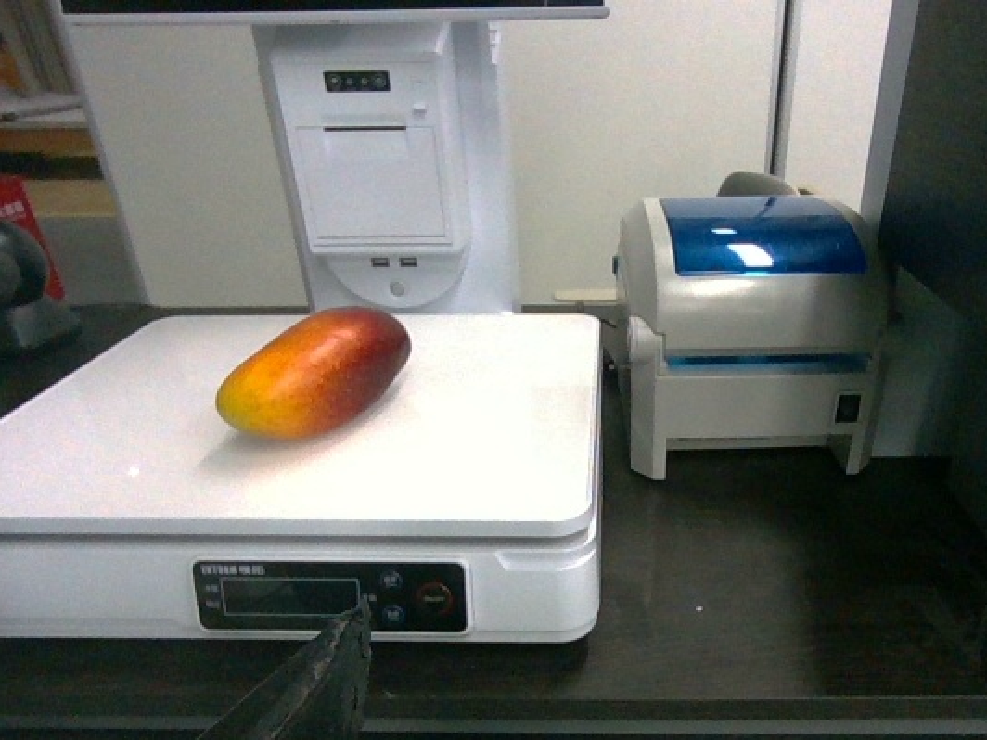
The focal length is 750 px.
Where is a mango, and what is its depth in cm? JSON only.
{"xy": [327, 370], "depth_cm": 39.5}
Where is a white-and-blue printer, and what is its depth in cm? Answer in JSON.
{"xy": [752, 297], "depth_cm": 47.8}
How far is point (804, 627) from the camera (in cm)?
41.0
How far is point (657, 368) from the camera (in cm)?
49.6
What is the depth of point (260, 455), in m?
0.398
